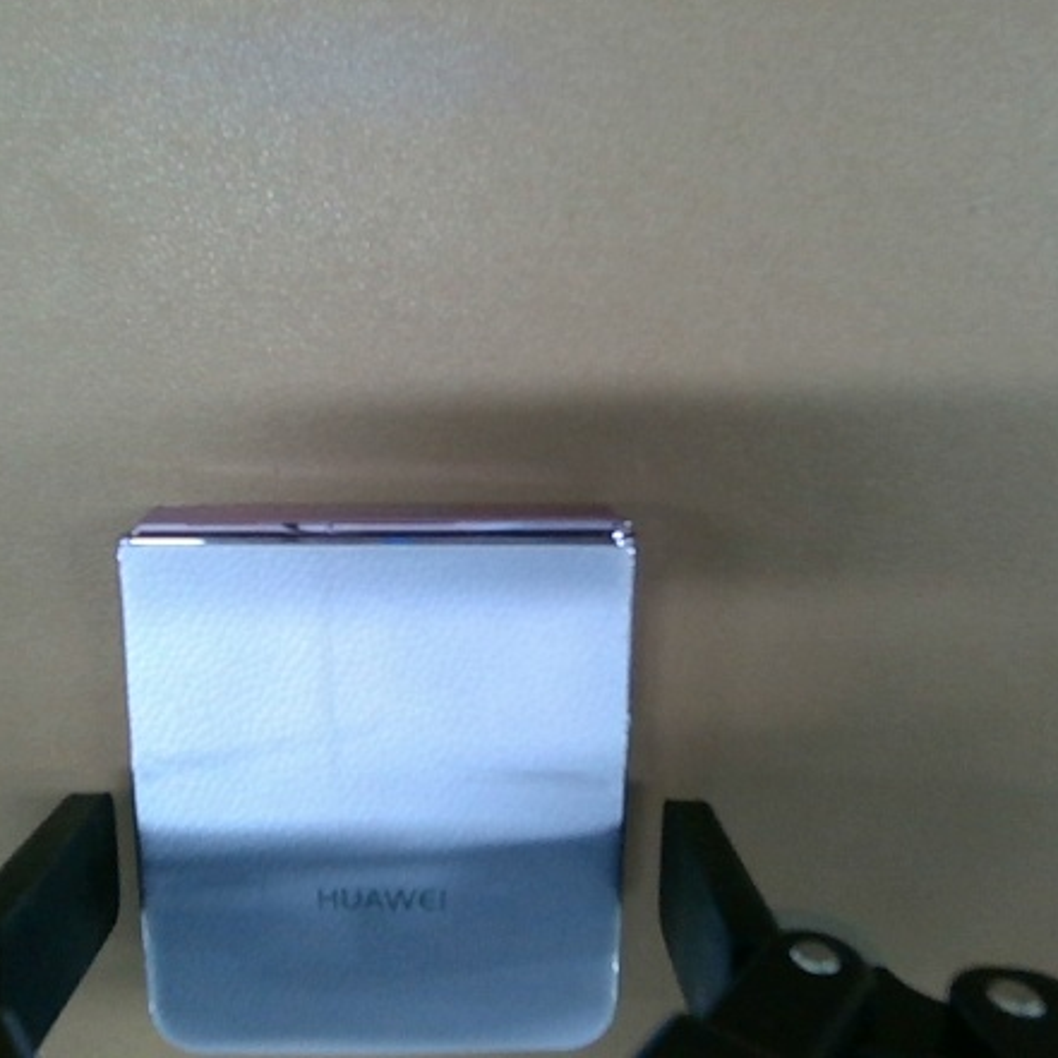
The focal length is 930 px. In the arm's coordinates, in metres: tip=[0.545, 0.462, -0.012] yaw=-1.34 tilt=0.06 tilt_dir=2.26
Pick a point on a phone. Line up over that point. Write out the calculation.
Phone: pixel (377, 771)
Spot straight below the gripper: (398, 823)
Gap right in the picture: about 0.000 m
Gap up in the picture: about 0.024 m
Picture right, in the arm's axes = (cos(yaw), sin(yaw)) = (cos(-1.34), sin(-1.34)) = (0.229, -0.973)
Picture up, in the arm's axes = (-sin(yaw), cos(yaw)) = (0.973, 0.229)
Move = gap right * picture right + gap up * picture up = 0.000 * (0.229, -0.973) + 0.024 * (0.973, 0.229) = (0.023, 0.005) m
New position = tip + move = (0.545, 0.462) + (0.023, 0.005) = (0.568, 0.467) m
Distance to move = sqrt(0.023^2 + 0.005^2) = 0.024 m
Lined up before moving (within 0.02 m)? 0.024 >= 0.02, so no
